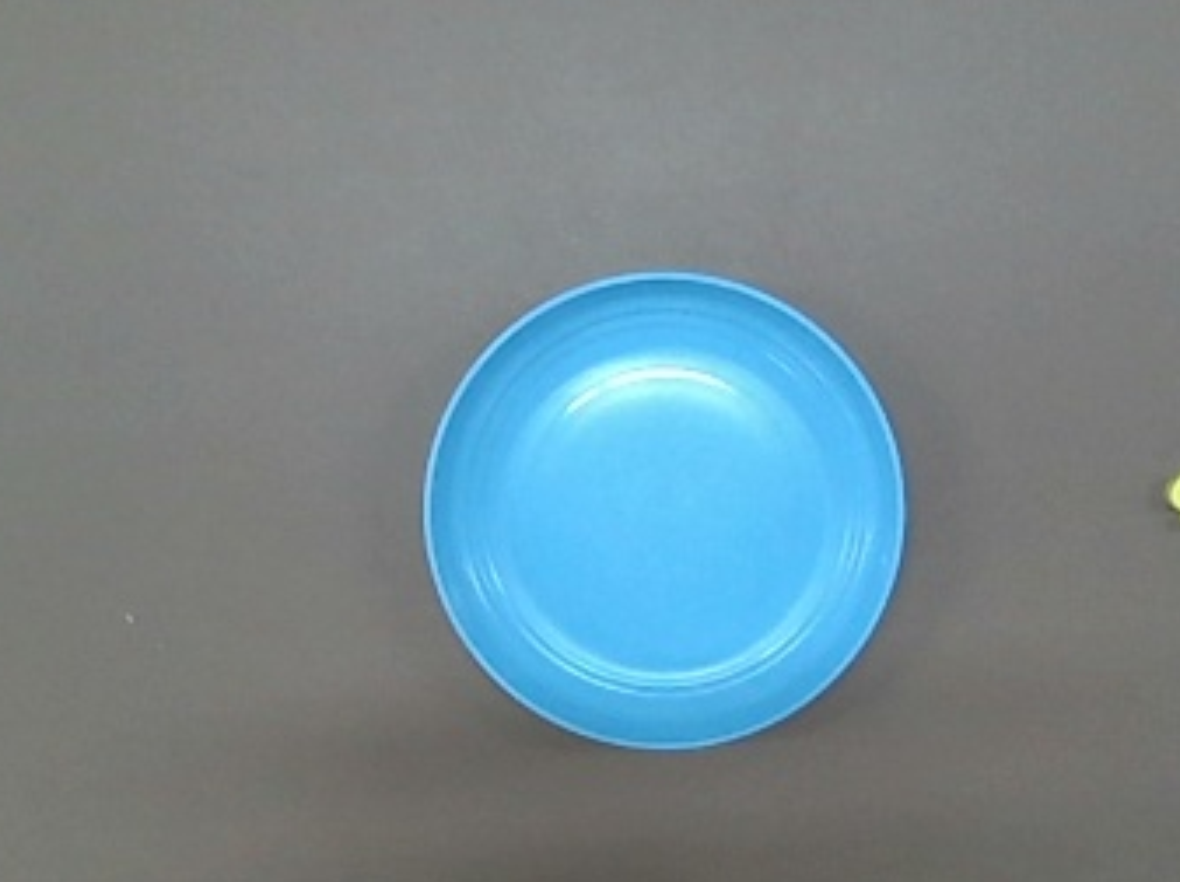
- What does the blue plate @ x=663, y=477 measure across?
A) 13.3 centimetres B) 19.5 centimetres
- B
- At what distance from the camera does the blue plate @ x=663, y=477 appear?
A) 28.1 centimetres B) 56.9 centimetres
- B
